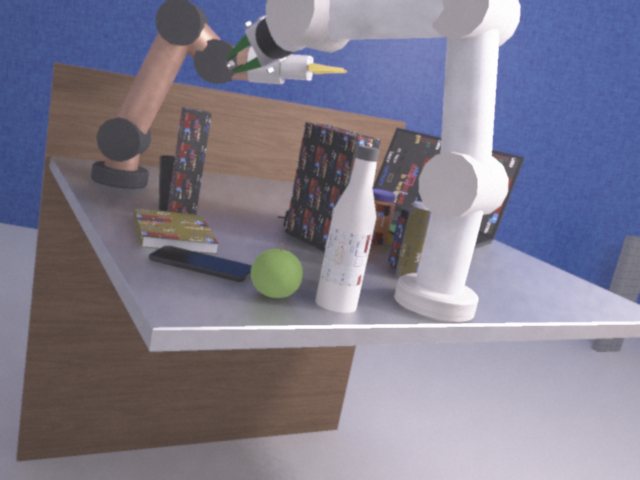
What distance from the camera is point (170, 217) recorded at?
47.31 inches

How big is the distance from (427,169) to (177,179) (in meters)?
0.488

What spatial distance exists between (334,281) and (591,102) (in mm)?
3292

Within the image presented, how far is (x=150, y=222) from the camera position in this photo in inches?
45.01

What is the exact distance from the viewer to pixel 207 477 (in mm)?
1909

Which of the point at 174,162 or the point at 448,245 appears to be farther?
the point at 174,162

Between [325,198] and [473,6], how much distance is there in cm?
44.9

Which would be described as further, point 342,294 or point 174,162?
point 174,162

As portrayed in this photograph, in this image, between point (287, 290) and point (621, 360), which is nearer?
point (287, 290)

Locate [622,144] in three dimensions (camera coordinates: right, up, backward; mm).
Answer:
(1717, 542, -3818)

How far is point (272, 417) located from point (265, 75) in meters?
1.181

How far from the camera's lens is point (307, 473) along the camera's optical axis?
202.3 centimetres

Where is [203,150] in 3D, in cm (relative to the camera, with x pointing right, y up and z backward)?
(-21.4, 16.4, -123.5)

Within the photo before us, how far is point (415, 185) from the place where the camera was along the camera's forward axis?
174.7 centimetres

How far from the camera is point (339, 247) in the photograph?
92.6 cm

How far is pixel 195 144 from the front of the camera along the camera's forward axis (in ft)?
4.023

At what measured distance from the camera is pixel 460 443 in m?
2.379
